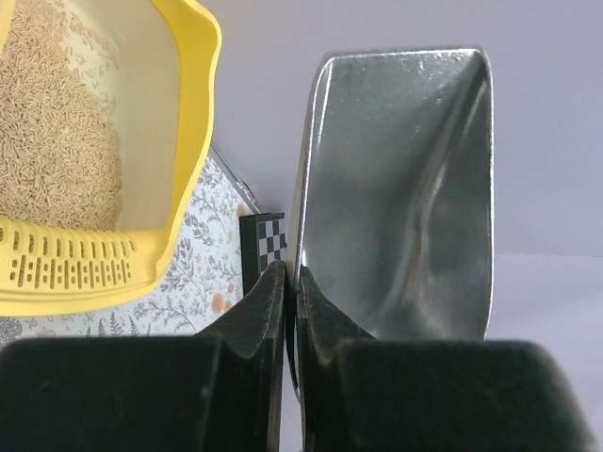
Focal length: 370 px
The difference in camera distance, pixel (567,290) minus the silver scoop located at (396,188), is 64.0 cm.
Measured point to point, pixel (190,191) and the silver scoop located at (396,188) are 31.6 cm apart.
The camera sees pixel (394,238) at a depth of 17.9 cm.
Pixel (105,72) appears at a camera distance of 46.9 cm.
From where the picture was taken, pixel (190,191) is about 44.3 cm away.
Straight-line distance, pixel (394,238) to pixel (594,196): 70.6 cm.
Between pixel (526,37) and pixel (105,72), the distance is 52.4 cm.
